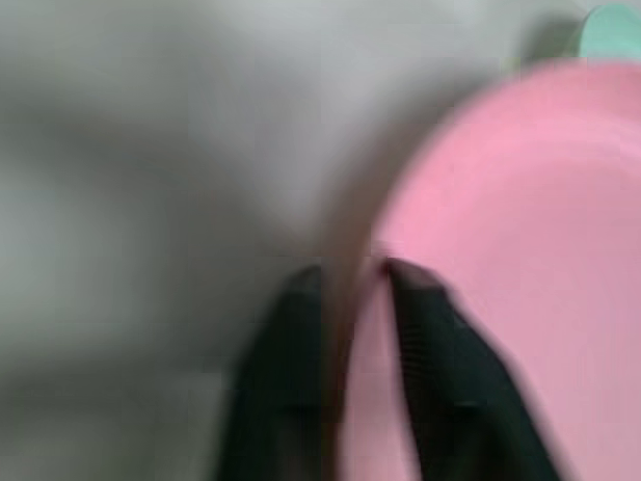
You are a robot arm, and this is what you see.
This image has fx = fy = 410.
How far does the spot at (202,192) lie from the point of view of this shot (millimeters)? Roughly is fine.
Looks like 97 mm.
How far does the spot at (274,242) lie from the point of view of this shot (millimeters)? Roughly is fine.
Looks like 103 mm.
How far does the spot at (503,391) lie from the point of view of this shot (millimeters)? Roughly is fine.
Looks like 64 mm.
How far does the spot at (275,232) lie from the point of view of this shot (millimeters)? Roughly is fine.
Looks like 104 mm.
How far does the spot at (484,366) lie from the point of view of this shot (millimeters)? Roughly is fine.
Looks like 67 mm.
How far does the spot at (402,397) lie from the point of view of this shot (millimeters)? Roughly is fine.
Looks like 81 mm.
How far is the spot at (609,164) away from the spot at (274,242) (millimeters)? Roughly is fine.
Around 127 mm, point to point.
